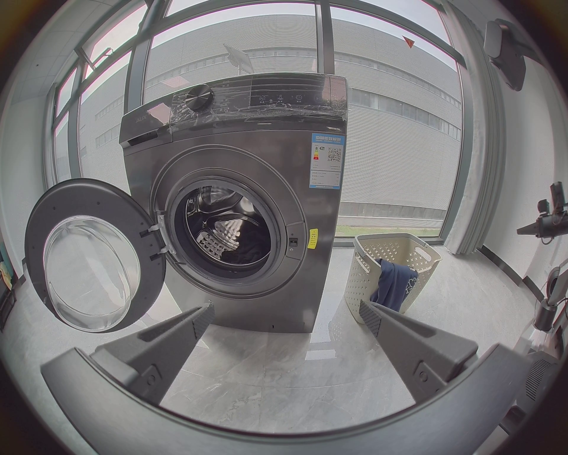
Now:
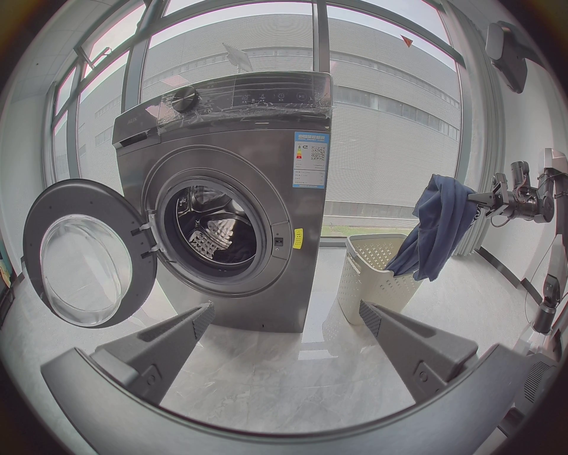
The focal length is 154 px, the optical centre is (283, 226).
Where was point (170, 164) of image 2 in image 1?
[182, 163]
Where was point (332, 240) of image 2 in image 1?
[340, 240]
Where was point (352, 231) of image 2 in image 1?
[354, 231]
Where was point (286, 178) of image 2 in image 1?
[303, 179]
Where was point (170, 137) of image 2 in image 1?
[183, 135]
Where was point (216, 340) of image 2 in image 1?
[225, 342]
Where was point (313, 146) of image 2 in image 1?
[329, 148]
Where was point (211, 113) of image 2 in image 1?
[227, 112]
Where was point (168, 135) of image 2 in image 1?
[180, 134]
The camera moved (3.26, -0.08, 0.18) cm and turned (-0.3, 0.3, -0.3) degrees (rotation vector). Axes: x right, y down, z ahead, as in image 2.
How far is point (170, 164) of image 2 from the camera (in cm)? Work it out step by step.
Match in image 1: (182, 163)
Lens distortion: too large to triangulate
Depth ≈ 29.7 cm
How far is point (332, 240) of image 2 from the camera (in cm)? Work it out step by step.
Match in image 1: (340, 240)
Lens distortion: small
With the camera's turn undone = (340, 240) rotated by (0.3, -0.3, 0.3) degrees = (339, 239)
Parallax in x = 339 − 332 = 7 px, too small to triangulate
Depth ≈ 118.8 cm
